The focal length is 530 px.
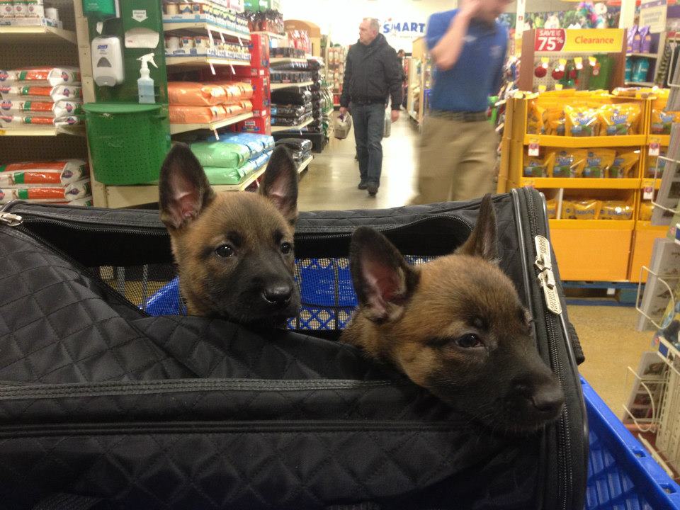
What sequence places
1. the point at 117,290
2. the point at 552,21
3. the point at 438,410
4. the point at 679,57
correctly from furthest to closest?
the point at 552,21, the point at 679,57, the point at 117,290, the point at 438,410

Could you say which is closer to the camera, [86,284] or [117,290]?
[86,284]

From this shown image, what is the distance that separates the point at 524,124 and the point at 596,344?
154 centimetres

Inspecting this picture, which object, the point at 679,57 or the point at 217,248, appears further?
the point at 679,57

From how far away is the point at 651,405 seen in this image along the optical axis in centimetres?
215

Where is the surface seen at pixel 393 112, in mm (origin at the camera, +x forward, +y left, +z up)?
(7312, -733, 1956)

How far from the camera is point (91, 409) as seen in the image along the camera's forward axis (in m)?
0.93

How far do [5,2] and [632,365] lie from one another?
4065 millimetres

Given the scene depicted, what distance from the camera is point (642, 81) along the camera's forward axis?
6.94m

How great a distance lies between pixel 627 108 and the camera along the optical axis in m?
3.54

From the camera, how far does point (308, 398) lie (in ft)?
3.13

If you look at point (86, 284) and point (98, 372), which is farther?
point (86, 284)

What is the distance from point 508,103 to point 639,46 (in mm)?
4178

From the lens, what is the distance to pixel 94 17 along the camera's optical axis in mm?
3127

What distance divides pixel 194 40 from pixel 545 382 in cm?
317

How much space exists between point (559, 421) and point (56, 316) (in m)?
1.08

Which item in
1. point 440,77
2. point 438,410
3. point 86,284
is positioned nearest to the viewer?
point 438,410

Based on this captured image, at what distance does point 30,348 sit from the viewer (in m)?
1.15

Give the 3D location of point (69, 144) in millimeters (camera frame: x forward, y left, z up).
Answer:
(3877, 1969, 806)

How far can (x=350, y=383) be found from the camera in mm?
995

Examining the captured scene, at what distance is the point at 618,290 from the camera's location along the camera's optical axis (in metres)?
3.95

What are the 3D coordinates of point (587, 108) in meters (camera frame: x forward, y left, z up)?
(3.61, -1.68, 1.00)

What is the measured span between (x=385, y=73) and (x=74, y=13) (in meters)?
4.52
